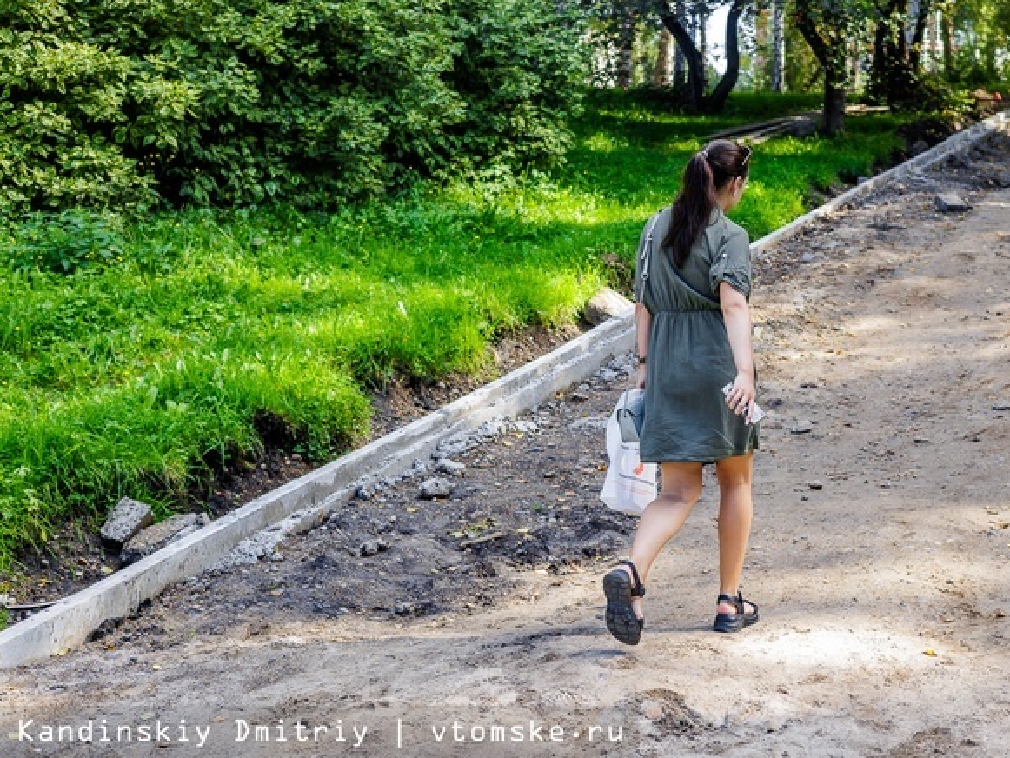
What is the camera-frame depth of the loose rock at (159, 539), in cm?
627.7
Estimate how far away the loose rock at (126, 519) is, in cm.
623.0
